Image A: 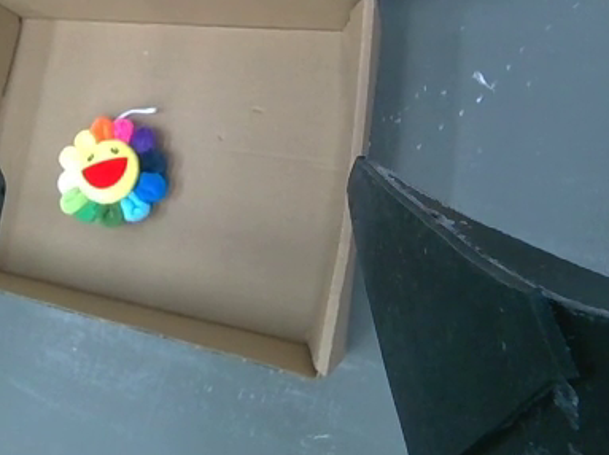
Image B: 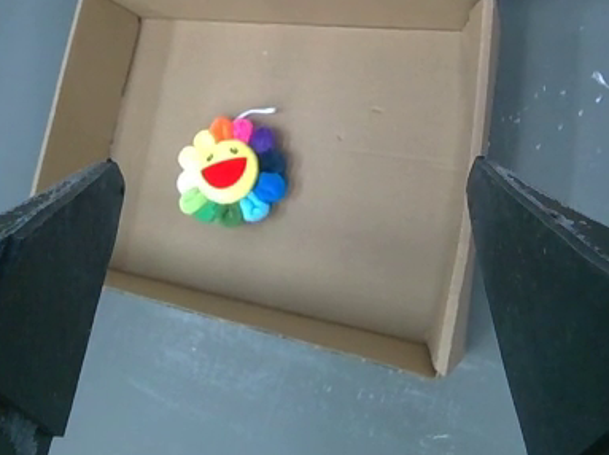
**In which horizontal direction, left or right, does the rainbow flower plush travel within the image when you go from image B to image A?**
Left.

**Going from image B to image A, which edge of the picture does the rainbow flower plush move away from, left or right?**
Right.

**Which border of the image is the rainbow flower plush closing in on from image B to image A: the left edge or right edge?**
Left edge.

